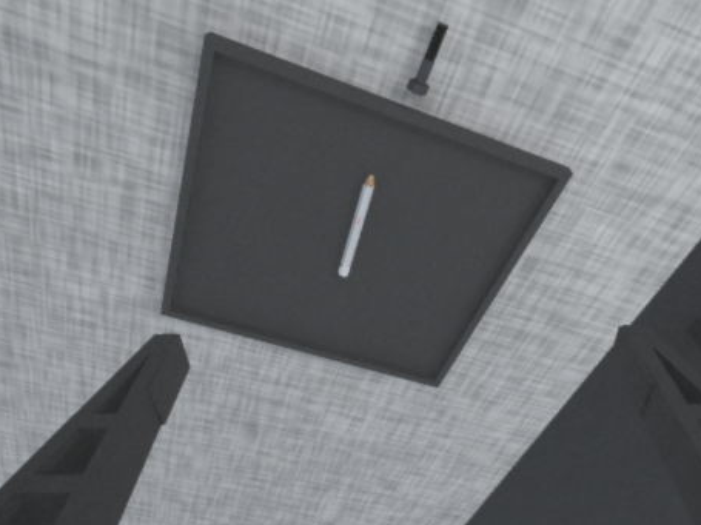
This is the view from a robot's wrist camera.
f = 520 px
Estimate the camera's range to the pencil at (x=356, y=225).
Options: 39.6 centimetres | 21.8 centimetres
39.6 centimetres
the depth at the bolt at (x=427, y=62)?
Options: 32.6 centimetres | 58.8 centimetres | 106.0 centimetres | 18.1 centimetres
32.6 centimetres
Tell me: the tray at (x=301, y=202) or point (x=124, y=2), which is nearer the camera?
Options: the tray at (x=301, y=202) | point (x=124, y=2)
point (x=124, y=2)
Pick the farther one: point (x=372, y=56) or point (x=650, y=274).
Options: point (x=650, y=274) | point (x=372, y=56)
point (x=650, y=274)
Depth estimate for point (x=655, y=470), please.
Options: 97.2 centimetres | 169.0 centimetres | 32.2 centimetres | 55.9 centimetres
169.0 centimetres
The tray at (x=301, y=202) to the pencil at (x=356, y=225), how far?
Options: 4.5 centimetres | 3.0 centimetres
4.5 centimetres
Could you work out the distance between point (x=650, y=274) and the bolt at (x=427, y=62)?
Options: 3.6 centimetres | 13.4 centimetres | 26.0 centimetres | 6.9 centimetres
26.0 centimetres
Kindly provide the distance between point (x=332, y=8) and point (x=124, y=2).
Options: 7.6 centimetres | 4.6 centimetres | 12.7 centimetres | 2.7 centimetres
12.7 centimetres
